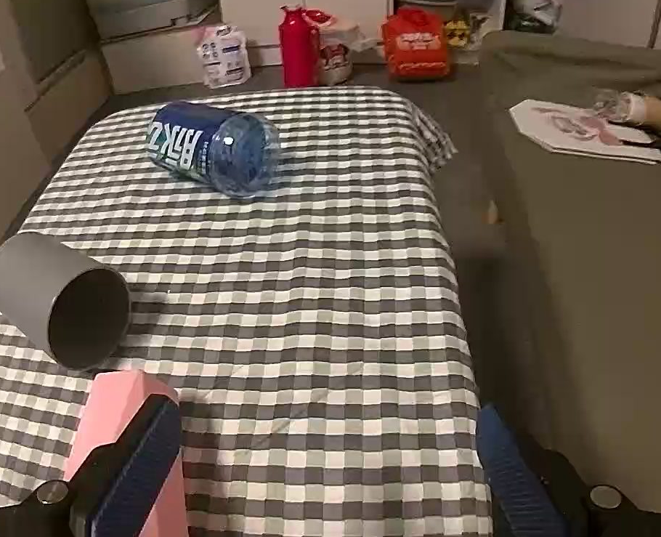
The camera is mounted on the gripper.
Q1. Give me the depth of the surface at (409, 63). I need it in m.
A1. 1.586 meters or so.

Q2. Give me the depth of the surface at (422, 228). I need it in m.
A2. 0.340 meters or so.

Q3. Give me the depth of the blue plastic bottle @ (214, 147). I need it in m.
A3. 0.337 meters or so.

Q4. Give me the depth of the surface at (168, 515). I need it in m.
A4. 0.172 meters or so.

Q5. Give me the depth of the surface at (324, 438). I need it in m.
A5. 0.233 meters or so.

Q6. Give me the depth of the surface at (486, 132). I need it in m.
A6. 0.935 meters or so.

